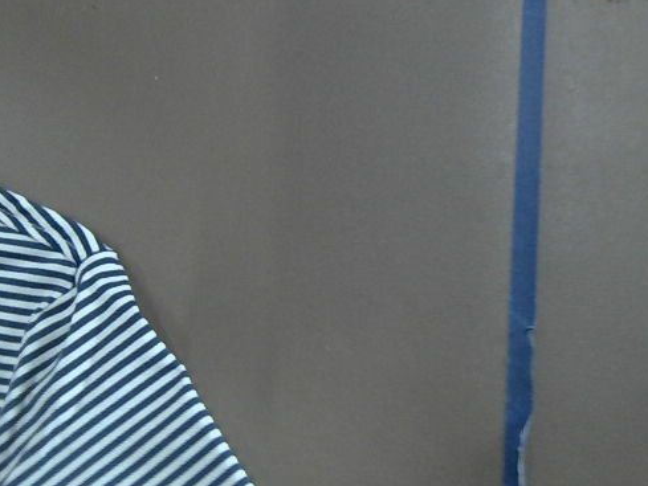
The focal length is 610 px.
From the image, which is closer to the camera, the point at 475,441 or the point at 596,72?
the point at 475,441

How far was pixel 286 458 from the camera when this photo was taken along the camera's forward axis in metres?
0.239

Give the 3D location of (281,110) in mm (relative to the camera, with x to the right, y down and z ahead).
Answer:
(-19, -60, 283)

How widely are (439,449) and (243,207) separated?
0.429 ft

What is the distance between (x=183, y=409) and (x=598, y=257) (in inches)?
6.94

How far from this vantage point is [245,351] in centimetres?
25.4

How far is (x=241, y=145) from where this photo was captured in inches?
11.08

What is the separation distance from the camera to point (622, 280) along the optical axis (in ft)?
0.760

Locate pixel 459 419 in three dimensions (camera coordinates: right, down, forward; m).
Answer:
(0.052, 0.067, 0.229)

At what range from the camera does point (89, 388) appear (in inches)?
9.99

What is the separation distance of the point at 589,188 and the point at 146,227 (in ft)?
0.625

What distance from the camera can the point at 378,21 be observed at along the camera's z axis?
0.937ft

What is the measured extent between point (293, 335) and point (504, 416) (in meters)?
0.089

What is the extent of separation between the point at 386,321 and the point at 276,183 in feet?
0.258

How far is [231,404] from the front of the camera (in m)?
0.249

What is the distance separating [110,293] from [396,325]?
120mm

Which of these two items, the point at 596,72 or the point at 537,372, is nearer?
the point at 537,372

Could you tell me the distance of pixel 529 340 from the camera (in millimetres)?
232

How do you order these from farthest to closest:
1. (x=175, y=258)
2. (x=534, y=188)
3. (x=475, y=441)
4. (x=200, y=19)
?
(x=200, y=19) > (x=175, y=258) > (x=534, y=188) > (x=475, y=441)

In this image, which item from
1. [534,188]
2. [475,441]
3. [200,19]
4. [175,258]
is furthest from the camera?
[200,19]

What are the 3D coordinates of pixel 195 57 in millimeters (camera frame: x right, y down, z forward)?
(-61, -89, 300)

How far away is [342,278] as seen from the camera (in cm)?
25.5

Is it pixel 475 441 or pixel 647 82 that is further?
pixel 647 82
